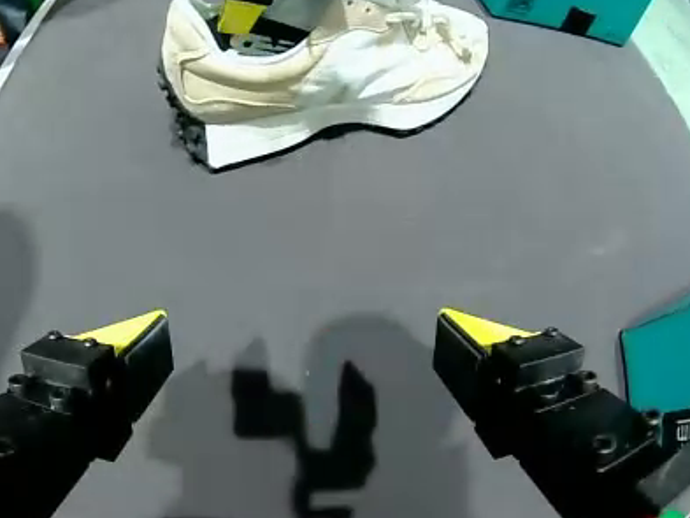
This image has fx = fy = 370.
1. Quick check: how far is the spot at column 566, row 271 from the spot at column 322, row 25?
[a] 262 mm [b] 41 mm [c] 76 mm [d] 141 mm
[a]
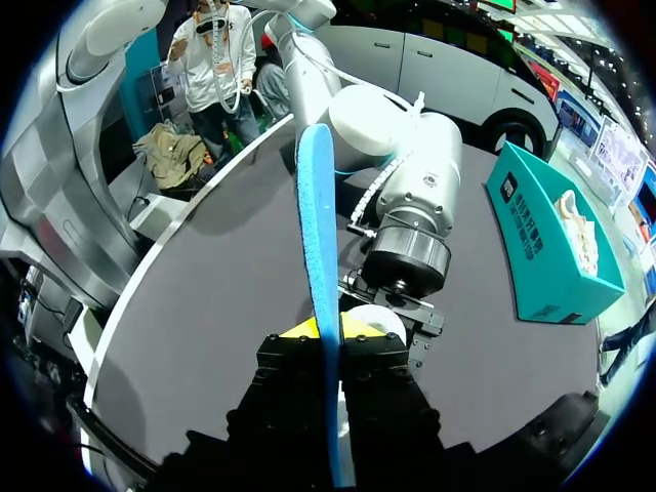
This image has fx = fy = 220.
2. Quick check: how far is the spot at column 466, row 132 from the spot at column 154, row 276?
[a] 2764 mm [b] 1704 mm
[a]
